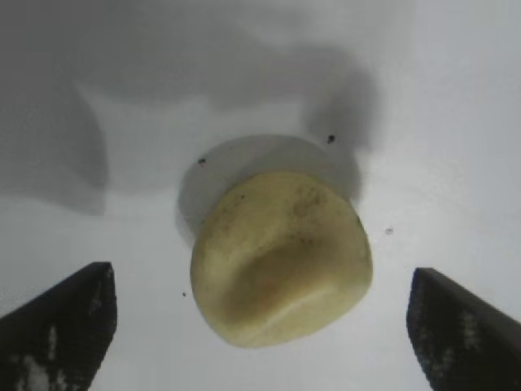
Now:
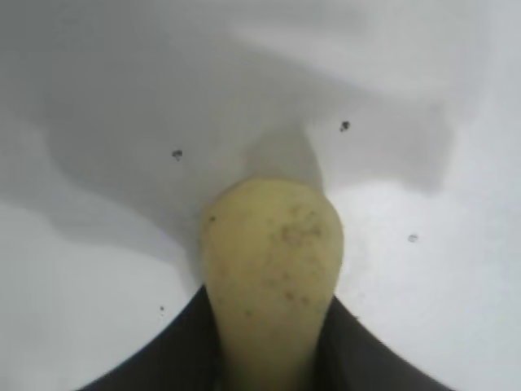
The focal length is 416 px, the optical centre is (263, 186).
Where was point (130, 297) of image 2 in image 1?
[158, 292]
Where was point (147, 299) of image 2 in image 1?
[172, 294]
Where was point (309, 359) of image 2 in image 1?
on the gripper
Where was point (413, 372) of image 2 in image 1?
on the gripper
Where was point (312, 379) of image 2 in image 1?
on the gripper
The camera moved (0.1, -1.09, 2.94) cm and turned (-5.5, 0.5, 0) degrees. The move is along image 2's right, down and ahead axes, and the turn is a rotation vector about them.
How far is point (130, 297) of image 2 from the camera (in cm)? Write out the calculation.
In image 1: (158, 292)
Lens distortion: small
Without the rotation = (158, 292) rotated by (5.5, -0.5, 0) degrees = (156, 251)
Disparity in y = 251 - 297 = -46 px
Pixels from centre = 251 - 186 = 65 px
Depth = (focal length * move down - pixels from centre * move ahead) / disparity = (416 * (-1.09) - 65 * 2.94) / (-46) = (-453.44 - 191.1) / (-46) = -644.54 / (-46) = 14.0 cm
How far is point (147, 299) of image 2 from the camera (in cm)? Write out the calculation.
In image 1: (172, 294)
Lens distortion: small
Without the rotation = (172, 294) rotated by (5.5, -0.5, 0) degrees = (170, 252)
Disparity in y = 252 - 299 = -47 px
Pixels from centre = 252 - 186 = 66 px
Depth = (focal length * move down - pixels from centre * move ahead) / disparity = (416 * (-1.09) - 66 * 2.94) / (-47) = (-453.44 - 194.04) / (-47) = -647.48 / (-47) = 13.8 cm
